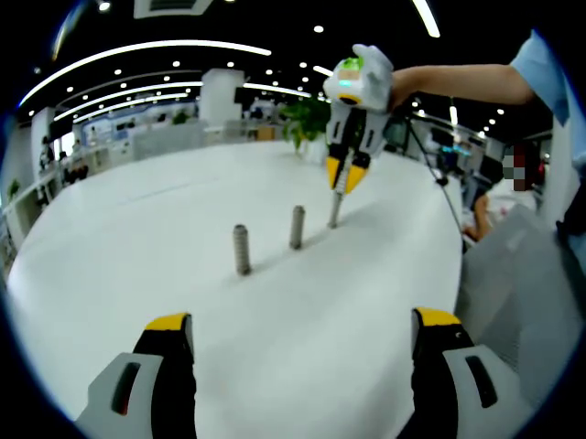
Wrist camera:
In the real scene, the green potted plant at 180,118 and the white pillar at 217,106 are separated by 223.4cm, point to point.
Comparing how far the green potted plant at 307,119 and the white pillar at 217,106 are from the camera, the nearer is the green potted plant.
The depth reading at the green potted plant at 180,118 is 219.3cm.
